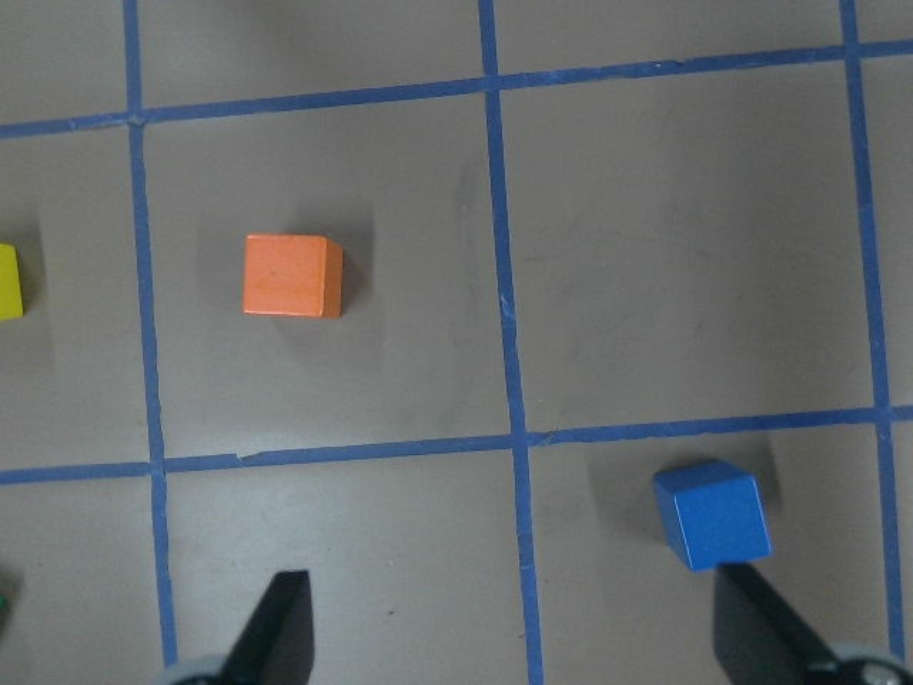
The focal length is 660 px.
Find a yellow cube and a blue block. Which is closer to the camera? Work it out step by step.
Yellow cube: pixel (10, 293), depth: about 43.7 cm
Blue block: pixel (711, 510), depth: about 38.7 cm
Comparison: 38.7 < 43.7
Closer: blue block
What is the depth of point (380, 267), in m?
0.443
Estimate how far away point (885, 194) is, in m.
0.430
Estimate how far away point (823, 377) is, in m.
0.432
